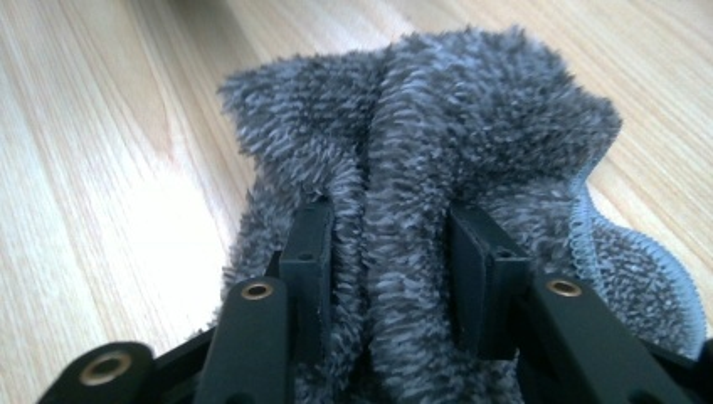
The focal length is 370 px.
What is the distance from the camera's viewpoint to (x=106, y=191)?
0.409 feet

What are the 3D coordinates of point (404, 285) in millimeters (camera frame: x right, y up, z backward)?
(11, -19, -81)

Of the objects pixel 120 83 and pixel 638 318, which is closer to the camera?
pixel 638 318

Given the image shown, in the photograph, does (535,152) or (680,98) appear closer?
(535,152)

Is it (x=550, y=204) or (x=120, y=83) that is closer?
(x=550, y=204)

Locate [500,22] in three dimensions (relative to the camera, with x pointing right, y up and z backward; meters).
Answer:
(0.064, 0.080, -0.162)

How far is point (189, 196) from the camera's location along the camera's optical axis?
126mm

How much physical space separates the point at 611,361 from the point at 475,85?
0.066 meters

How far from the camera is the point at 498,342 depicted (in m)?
0.073

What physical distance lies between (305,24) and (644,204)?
15.1 centimetres

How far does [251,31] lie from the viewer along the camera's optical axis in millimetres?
153

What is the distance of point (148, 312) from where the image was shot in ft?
0.366

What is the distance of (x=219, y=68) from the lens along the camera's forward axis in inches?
5.72

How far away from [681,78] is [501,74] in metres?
0.122

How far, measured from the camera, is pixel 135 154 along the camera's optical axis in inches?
5.12

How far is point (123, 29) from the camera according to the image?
0.491ft

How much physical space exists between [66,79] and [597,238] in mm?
189

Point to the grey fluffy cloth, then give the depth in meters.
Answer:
(421,152), 0.088 meters
